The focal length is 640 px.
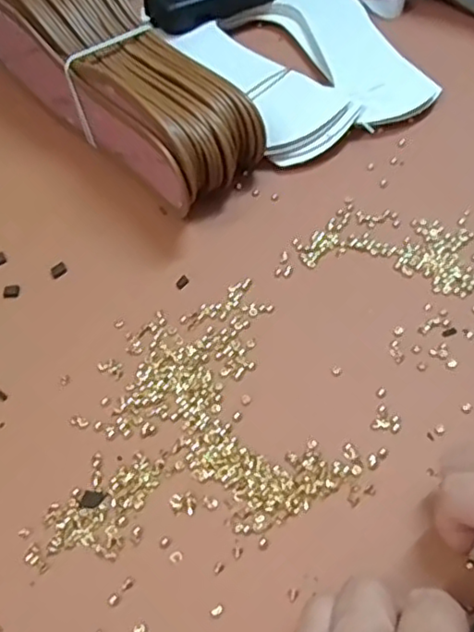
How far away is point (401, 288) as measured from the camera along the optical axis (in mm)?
381

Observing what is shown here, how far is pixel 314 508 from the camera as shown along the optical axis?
0.977 feet

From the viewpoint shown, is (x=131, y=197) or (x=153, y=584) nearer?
(x=153, y=584)

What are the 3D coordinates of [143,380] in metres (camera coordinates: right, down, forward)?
(-0.050, 0.034, 0.339)

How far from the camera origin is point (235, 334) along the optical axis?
0.36 m

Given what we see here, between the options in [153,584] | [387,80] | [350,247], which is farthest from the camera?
[387,80]

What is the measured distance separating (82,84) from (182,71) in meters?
0.07

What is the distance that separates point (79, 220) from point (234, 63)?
0.19m

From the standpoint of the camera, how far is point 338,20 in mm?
518

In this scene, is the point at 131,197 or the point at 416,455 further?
the point at 131,197

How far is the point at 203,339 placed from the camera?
35.6cm

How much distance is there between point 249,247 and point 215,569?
19.7cm

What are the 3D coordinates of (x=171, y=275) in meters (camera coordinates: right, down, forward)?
(-0.040, -0.024, 0.385)

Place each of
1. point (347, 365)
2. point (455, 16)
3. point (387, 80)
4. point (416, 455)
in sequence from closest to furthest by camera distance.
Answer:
point (416, 455)
point (347, 365)
point (387, 80)
point (455, 16)

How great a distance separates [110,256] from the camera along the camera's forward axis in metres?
0.39

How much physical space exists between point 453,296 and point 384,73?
197 millimetres

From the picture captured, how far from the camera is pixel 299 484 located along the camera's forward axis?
30.4 cm

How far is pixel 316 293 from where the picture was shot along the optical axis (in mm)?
377

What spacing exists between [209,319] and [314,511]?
0.12 m

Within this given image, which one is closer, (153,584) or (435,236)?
(153,584)

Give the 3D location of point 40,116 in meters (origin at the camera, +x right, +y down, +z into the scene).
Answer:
(-0.143, -0.145, 0.467)

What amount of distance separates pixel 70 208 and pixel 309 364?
0.19m

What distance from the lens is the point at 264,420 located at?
12.82 inches
